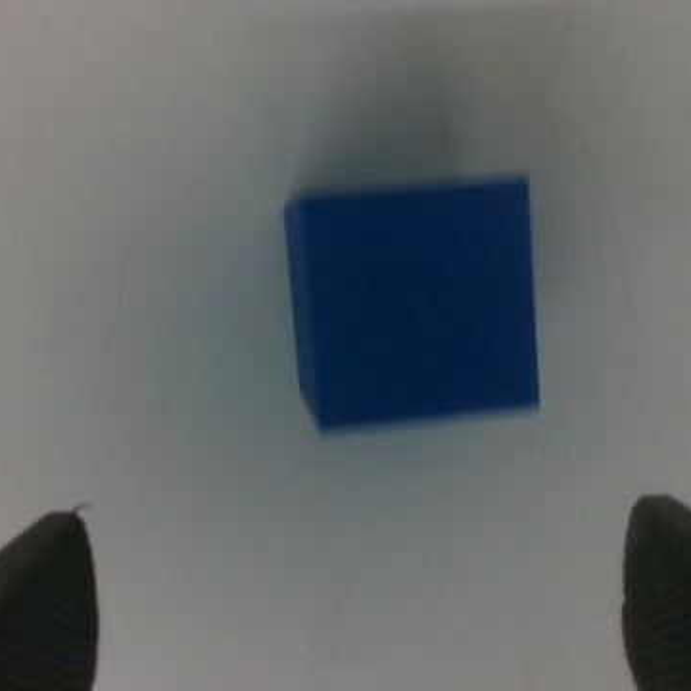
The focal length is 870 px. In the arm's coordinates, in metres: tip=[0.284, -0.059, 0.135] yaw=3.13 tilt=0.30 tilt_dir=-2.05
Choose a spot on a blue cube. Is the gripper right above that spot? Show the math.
Blue cube: pixel (417, 302)
Spot straight below the gripper: (291, 403)
Error right in the picture ≈ 0.024 m
Error up in the picture ≈ 0.030 m
Picture right, in the arm's axes = (cos(yaw), sin(yaw)) = (cos(3.13), sin(3.13)) = (-1.000, 0.012)
Picture up, in the arm's axes = (-sin(yaw), cos(yaw)) = (-0.012, -1.000)
Move = error right × picture right + error up × picture up = 0.024 × (-1.000, 0.012) + 0.030 × (-0.012, -1.000) = (-0.024, -0.030) m
New position = tip + move = (0.284, -0.059) + (-0.024, -0.030) = (0.260, -0.089) m
Length of the move = √((-0.024)² + (-0.030)²) = 0.038 m
Lined up (within 0.02 m)? 0.038 ≥ 0.02, so no
